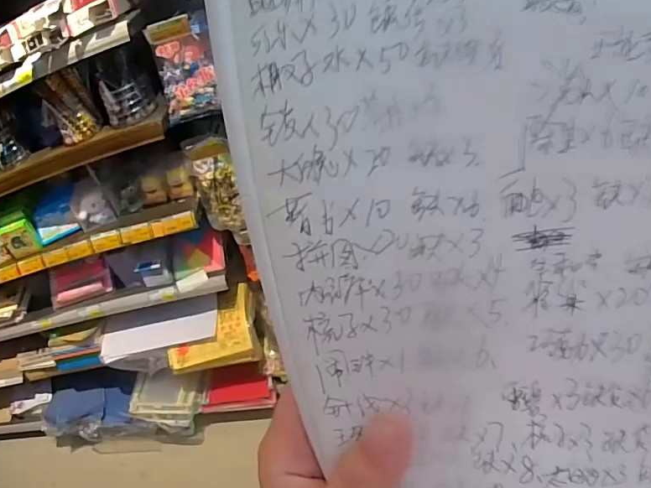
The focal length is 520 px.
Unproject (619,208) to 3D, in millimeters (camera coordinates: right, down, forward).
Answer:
(74, -11, 117)

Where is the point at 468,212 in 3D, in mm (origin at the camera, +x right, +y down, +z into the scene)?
(35, -8, 125)

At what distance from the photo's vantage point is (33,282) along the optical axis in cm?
148.1

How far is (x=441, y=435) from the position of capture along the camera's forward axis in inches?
5.79

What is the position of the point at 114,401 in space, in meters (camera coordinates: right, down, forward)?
(-0.777, 0.513, 1.669)

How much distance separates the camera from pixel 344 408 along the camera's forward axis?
0.150 metres

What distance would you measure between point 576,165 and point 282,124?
73 mm

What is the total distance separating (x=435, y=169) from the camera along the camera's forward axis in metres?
0.123

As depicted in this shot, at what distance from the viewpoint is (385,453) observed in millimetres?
144

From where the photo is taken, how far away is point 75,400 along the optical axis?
174.2 centimetres

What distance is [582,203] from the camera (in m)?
0.119

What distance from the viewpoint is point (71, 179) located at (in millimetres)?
1302

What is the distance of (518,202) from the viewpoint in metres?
0.122
